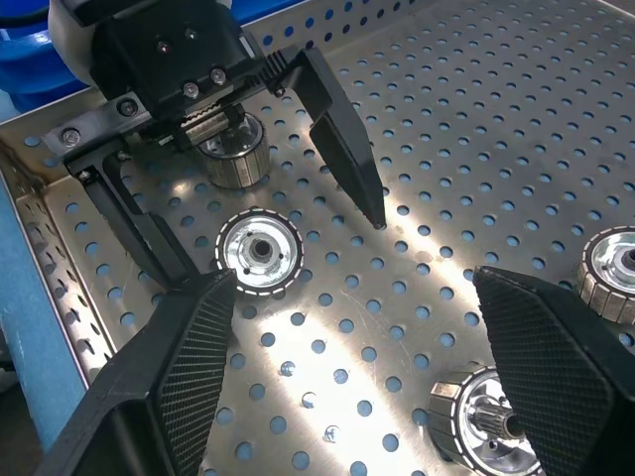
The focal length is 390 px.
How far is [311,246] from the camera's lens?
0.645 feet

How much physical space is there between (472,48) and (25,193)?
29.4 centimetres

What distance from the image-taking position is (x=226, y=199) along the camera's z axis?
211 mm

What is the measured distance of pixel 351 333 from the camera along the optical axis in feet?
0.578

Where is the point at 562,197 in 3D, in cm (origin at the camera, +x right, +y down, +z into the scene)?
(13.9, -2.3, 21.7)

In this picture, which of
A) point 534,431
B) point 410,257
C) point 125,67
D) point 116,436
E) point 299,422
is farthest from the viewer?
point 410,257

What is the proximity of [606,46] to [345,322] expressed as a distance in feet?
0.949

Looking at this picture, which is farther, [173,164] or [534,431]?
[173,164]

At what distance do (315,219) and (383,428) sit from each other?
0.102 meters

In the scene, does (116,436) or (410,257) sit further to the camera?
(410,257)

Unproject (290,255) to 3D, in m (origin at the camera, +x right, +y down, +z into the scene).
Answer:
(-0.011, 0.008, 0.185)

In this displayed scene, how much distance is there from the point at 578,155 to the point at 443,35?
5.14 inches

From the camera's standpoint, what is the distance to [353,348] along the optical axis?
17.3 cm

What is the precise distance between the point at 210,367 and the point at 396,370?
0.354ft

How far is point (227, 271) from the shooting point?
98 mm

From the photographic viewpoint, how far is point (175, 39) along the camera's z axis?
0.420ft

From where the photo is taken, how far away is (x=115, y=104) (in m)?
0.128

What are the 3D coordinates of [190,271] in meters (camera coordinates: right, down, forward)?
(-0.048, 0.012, 0.151)

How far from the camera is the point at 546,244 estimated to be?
0.663 ft

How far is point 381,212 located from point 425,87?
12.9 centimetres

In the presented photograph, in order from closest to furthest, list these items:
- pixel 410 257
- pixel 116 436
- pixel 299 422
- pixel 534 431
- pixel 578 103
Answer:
pixel 116 436 < pixel 534 431 < pixel 299 422 < pixel 410 257 < pixel 578 103

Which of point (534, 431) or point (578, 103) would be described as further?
point (578, 103)

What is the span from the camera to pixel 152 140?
6.05 inches
